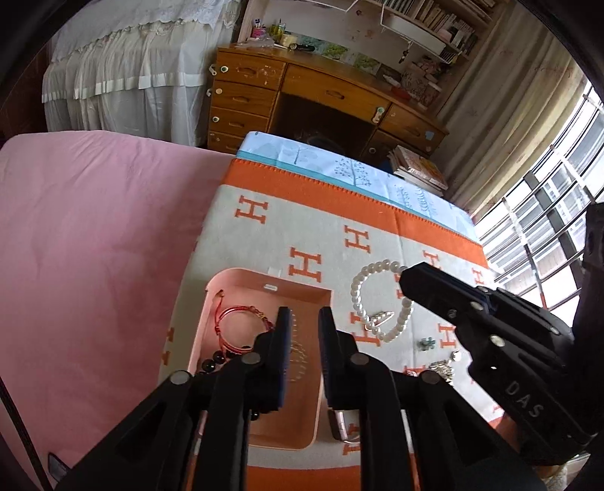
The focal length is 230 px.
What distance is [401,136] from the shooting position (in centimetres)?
97.3

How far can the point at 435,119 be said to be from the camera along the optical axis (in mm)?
924

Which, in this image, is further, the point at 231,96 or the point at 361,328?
the point at 231,96

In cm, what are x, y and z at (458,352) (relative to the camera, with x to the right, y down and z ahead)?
(27.8, 17.0, 31.6)

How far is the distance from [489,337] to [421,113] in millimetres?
1214

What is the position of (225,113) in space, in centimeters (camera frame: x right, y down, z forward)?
(-39.3, -73.8, 99.8)

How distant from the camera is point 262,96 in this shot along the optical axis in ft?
2.975

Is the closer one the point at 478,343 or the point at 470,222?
the point at 478,343

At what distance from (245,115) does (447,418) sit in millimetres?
1269

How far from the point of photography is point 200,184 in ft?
1.635

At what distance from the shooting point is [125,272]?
1.153 ft

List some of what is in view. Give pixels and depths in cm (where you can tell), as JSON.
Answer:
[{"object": "pearl strand", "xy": [298, 353]}, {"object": "pink tray", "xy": [227, 278], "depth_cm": 24.5}]

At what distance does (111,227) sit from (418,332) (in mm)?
628

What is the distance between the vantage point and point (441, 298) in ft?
0.331

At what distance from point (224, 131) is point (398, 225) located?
109.0 cm

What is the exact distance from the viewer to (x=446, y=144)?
931 millimetres

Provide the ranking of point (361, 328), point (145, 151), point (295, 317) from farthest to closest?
point (145, 151) > point (361, 328) > point (295, 317)

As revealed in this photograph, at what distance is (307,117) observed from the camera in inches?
46.18
